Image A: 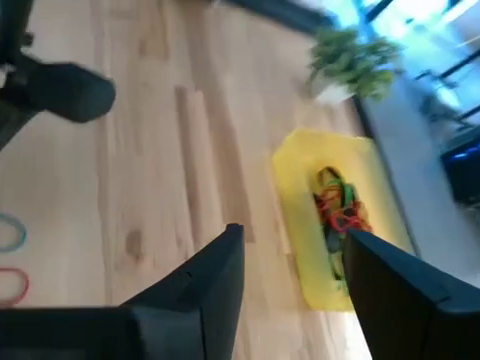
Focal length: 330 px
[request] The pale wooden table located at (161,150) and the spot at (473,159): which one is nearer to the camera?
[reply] pale wooden table located at (161,150)
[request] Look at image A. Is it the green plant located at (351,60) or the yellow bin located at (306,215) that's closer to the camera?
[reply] yellow bin
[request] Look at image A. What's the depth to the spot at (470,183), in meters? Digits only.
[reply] 2.40
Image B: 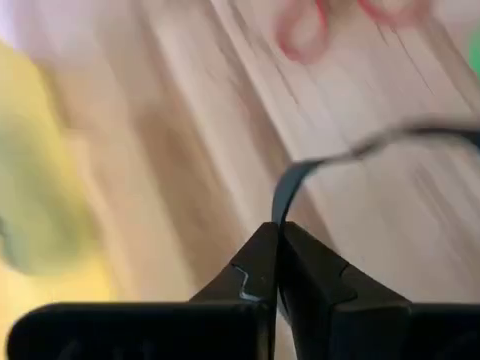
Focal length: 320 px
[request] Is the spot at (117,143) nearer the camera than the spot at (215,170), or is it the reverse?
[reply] spot at (215,170)
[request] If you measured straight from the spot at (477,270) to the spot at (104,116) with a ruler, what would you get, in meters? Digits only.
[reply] 0.24
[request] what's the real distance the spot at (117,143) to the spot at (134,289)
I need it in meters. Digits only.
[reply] 0.10
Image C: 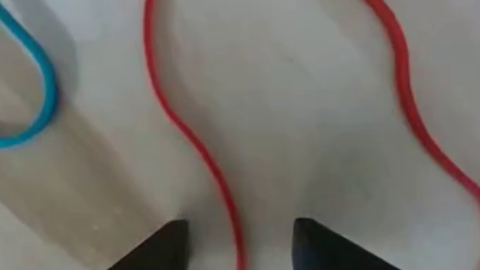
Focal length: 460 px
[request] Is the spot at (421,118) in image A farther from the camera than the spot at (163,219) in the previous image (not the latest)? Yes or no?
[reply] Yes.
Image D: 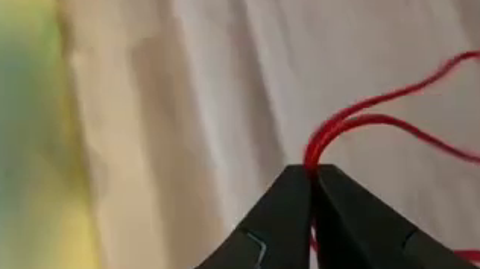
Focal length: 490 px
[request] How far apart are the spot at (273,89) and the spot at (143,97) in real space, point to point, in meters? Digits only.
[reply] 0.09
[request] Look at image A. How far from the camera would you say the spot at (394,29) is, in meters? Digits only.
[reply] 3.30
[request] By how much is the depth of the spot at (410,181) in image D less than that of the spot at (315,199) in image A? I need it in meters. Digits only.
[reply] 0.31
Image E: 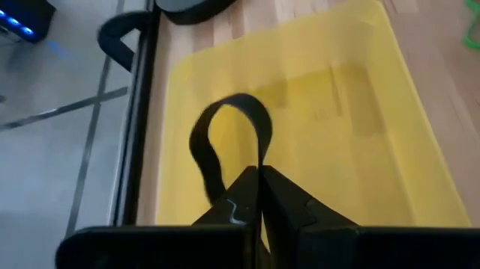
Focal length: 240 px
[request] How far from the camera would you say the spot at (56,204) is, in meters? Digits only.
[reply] 1.60
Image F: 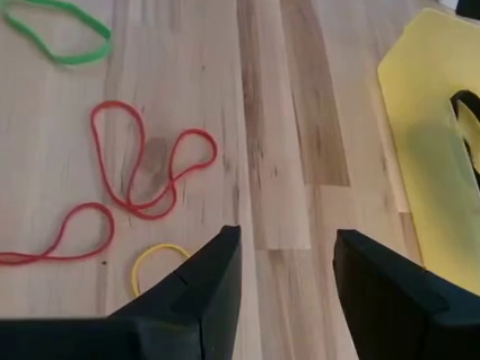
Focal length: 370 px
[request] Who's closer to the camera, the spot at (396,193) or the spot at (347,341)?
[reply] spot at (347,341)
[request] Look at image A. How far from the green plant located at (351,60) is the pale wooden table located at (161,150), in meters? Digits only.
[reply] 0.34
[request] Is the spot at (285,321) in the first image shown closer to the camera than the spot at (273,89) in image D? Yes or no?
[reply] No.
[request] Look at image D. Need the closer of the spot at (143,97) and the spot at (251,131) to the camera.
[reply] spot at (251,131)
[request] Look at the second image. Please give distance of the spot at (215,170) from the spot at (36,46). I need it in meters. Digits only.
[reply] 0.20
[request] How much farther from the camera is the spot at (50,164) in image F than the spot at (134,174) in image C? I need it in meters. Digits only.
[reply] 0.12
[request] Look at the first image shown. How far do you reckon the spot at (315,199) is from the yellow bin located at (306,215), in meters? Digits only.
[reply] 0.08
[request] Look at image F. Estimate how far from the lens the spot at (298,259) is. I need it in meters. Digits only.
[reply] 0.25
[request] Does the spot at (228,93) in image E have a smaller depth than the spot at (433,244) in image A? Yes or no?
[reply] Yes.
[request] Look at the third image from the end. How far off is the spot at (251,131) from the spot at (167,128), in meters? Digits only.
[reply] 0.06
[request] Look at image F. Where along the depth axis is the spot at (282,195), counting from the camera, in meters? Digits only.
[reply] 0.26
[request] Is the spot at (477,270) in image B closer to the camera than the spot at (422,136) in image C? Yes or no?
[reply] No.
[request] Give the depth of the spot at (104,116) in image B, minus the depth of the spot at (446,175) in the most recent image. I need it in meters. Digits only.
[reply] -0.04
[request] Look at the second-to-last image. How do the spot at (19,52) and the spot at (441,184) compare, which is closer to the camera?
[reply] spot at (441,184)
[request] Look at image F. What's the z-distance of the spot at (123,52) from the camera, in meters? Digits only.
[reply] 0.26
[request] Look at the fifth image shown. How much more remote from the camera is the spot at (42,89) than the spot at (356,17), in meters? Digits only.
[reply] 2.03
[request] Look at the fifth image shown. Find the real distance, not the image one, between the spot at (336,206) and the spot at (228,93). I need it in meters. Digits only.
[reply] 0.16
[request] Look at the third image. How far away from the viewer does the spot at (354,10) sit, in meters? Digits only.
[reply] 0.10
